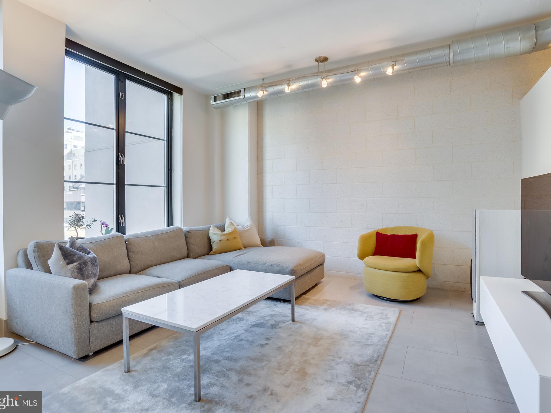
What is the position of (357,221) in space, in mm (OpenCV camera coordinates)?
(1202, 226, 4446)

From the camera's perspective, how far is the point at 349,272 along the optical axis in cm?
454

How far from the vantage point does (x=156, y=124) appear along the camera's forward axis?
15.2 feet

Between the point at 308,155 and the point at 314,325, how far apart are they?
2759 millimetres

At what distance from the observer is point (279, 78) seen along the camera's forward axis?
4.61 meters

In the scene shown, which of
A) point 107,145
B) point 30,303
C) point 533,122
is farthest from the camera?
point 107,145

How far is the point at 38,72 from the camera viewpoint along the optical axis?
2.97 m

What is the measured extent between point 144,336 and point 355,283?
9.04 ft

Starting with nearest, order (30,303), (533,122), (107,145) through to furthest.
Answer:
(30,303) < (533,122) < (107,145)

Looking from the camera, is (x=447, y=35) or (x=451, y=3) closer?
(x=451, y=3)

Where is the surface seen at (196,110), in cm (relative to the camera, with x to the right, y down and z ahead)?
(-129, -157, 508)

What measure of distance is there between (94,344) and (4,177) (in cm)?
167

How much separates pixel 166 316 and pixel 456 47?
3752 millimetres

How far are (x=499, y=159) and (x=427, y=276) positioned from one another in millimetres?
1670

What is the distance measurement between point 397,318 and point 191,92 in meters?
4.35

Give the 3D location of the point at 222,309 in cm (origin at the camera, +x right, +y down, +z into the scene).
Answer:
(-36, 70, 210)

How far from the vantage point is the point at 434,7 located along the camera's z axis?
282 centimetres

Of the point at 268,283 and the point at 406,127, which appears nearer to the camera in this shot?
the point at 268,283

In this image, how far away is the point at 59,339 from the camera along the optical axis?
7.60 feet

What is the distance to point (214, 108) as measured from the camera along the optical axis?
5040 millimetres

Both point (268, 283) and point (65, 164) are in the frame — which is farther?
point (65, 164)

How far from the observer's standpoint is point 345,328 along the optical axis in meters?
2.75

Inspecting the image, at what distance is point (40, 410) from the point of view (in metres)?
1.72
